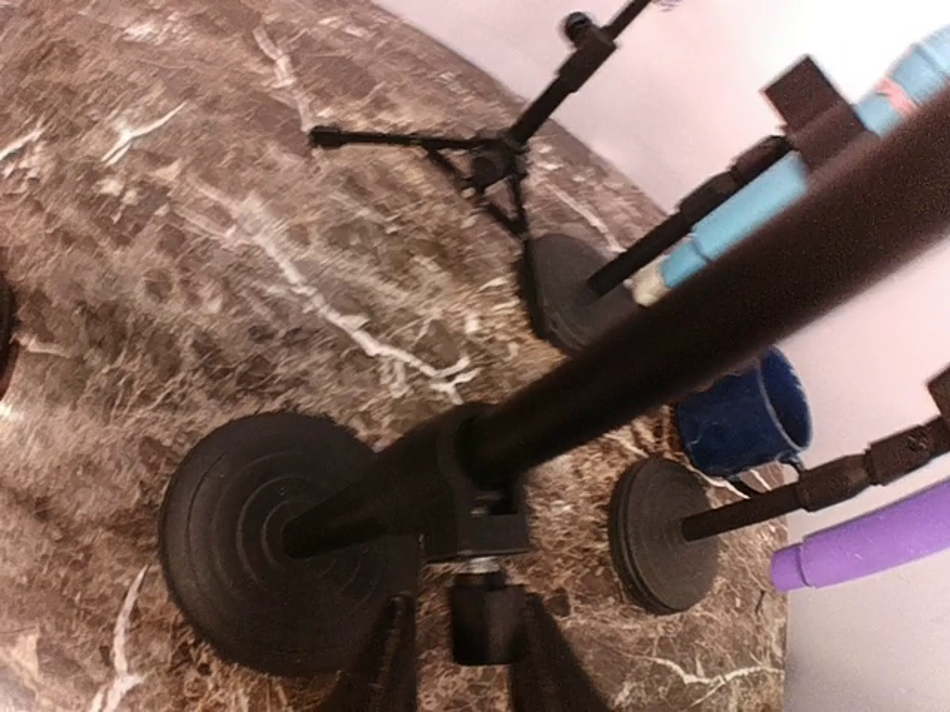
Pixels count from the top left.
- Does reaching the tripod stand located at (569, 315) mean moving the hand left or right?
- right
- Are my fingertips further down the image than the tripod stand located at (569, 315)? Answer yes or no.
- yes
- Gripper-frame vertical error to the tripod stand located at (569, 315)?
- 3.1 centimetres down
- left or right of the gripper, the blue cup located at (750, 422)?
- right
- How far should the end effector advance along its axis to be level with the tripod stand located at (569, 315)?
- 24.9 centimetres
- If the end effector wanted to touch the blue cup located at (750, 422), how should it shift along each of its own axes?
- 20.3 centimetres right / 9.1 centimetres down / 20.6 centimetres forward
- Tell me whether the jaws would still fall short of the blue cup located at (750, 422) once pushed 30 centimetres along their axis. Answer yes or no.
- no
